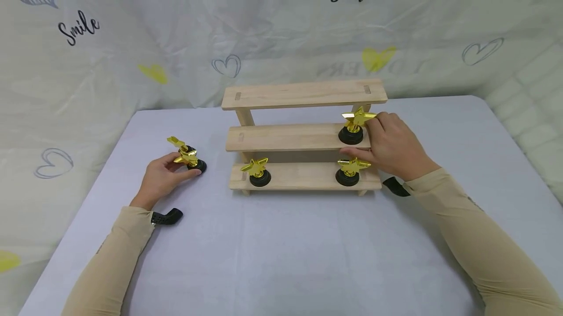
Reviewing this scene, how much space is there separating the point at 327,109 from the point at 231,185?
15.93 inches

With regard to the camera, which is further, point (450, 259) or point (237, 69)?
point (237, 69)

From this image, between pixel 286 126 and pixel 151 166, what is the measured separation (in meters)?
0.30

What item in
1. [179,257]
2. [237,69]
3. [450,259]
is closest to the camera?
[450,259]

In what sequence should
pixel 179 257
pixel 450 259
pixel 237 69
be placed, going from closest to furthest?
pixel 450 259
pixel 179 257
pixel 237 69

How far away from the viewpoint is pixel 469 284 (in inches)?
13.26

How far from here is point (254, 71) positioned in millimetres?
576

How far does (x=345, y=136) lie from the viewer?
38.6 cm

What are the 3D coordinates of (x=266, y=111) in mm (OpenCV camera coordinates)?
(-28, -166, 669)

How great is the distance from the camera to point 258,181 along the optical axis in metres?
0.42

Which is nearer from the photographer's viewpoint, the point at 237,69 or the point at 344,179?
the point at 344,179

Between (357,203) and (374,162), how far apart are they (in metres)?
0.11

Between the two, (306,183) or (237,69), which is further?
(237,69)

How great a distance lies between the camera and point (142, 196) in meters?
0.41

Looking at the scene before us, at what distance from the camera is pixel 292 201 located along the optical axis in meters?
0.44

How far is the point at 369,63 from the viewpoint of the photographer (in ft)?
1.72

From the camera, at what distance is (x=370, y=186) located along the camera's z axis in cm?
39.6

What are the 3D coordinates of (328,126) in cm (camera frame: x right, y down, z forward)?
(10.6, -6.9, 41.3)

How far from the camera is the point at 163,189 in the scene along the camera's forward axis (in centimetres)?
42.5

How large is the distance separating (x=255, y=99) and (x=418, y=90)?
499 mm

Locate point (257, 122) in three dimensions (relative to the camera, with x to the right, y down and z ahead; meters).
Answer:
(-0.052, -0.122, 0.636)

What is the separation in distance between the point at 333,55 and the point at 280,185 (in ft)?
1.28

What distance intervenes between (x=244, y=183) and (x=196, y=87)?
376 mm
